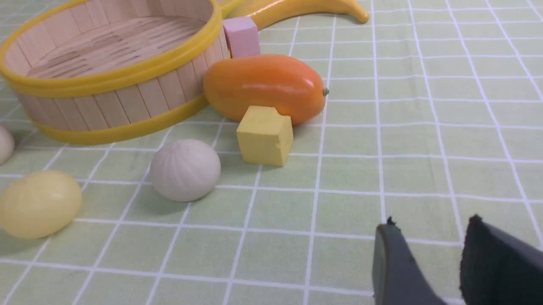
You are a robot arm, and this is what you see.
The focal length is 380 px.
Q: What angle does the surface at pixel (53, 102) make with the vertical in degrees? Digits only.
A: 1
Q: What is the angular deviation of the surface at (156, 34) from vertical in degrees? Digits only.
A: 89
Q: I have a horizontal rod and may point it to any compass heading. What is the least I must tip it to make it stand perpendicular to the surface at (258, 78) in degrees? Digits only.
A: 51
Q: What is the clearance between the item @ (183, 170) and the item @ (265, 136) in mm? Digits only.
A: 21
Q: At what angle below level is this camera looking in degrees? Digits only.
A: 42
